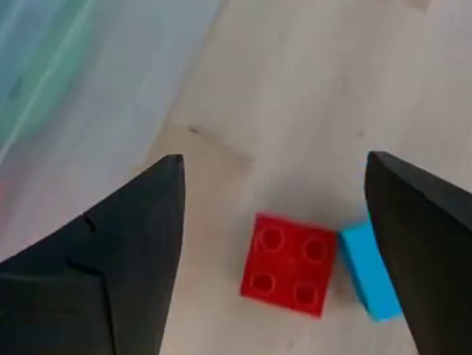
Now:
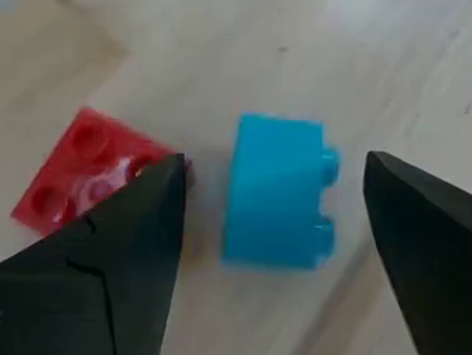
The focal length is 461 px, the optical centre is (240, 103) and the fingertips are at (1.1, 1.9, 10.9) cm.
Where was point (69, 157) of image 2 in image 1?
[265, 252]
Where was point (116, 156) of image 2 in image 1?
[293, 245]
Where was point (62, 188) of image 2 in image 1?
[270, 273]
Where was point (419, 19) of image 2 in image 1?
[457, 81]
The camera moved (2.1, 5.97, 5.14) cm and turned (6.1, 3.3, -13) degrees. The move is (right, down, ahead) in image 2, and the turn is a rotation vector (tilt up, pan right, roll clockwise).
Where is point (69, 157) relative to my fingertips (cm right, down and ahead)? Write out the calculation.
Same point in image 1: (265, 252)
Lens distortion: small
Corrected for the turn = (265, 252) rotated by (-6.1, -3.3, 13) degrees = (198, 307)
Parallax in y = 307 - 157 = 150 px
Pixels from centre = 307 - 103 = 204 px
Depth = (focal length * move down - pixels from centre * move ahead) / parallax = (461 * 5.97 - 204 * 5.14) / 150 = (2752.17 - 1048.56) / 150 = 1703.61 / 150 = 11.4 cm
Right of the camera = (x - centre x) * depth / focal length = (69 - 240) * 11.4 / 461 = -4.2 cm
Down from the camera = (y - centre y) * depth / focal length = (157 - 103) * 11.4 / 461 = 1.3 cm
From the fingertips = (right, down, depth) - fingertips = (-4.2, 1.3, 11.4) - (1.1, 1.9, 10.9) = (-5.3, -0.6, 0.5) cm
Between the fingers? no
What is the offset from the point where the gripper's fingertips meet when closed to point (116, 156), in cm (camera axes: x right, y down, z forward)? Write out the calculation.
Same point in image 1: (293, 245)
Lens distortion: small
Corrected for the turn = (293, 245) rotated by (-6.1, -3.3, 13) degrees = (228, 306)
Parallax in y = 306 - 156 = 150 px
Pixels from centre = 306 - 103 = 203 px
Depth = (focal length * move down - pixels from centre * move ahead) / parallax = (461 * 5.97 - 203 * 5.14) / 150 = (2752.17 - 1043.42) / 150 = 1708.75 / 150 = 11.4 cm
Right of the camera = (x - centre x) * depth / focal length = (116 - 240) * 11.4 / 461 = -3.1 cm
Down from the camera = (y - centre y) * depth / focal length = (156 - 103) * 11.4 / 461 = 1.3 cm
From the fingertips = (right, down, depth) - fingertips = (-3.1, 1.3, 11.4) - (1.1, 1.9, 10.9) = (-4.2, -0.6, 0.5) cm
Between the fingers? maybe
